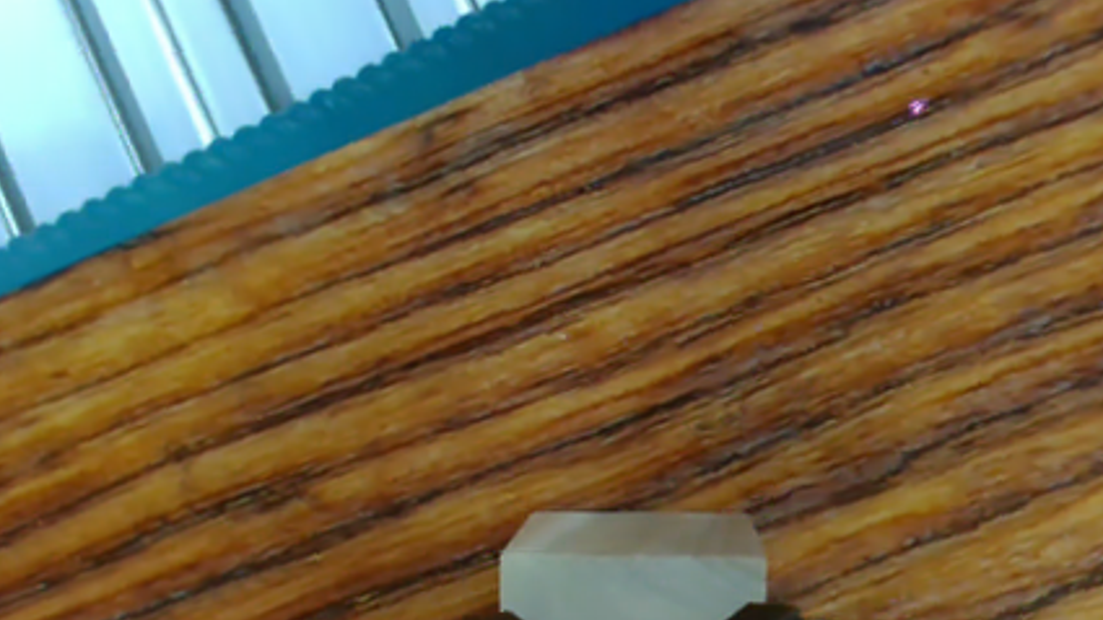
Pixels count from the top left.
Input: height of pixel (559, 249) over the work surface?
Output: about 0.0 centimetres
